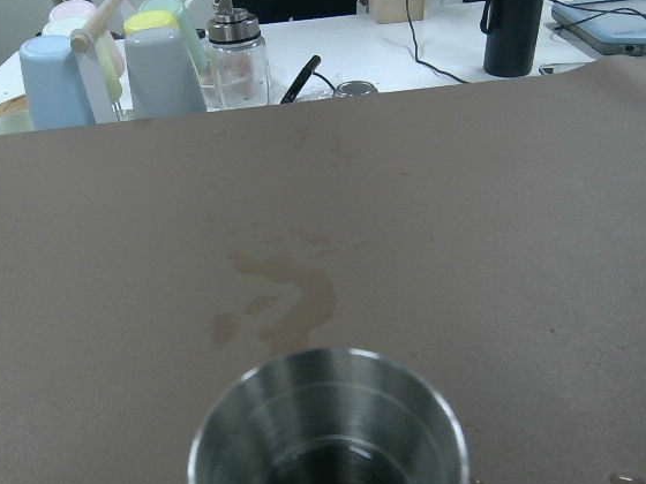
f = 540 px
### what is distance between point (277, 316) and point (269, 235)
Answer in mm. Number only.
74

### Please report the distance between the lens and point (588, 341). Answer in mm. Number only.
255

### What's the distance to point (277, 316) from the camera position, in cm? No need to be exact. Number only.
28

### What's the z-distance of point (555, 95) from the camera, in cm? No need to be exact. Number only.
49

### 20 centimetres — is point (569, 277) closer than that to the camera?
no

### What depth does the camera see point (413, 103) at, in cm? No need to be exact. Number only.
49

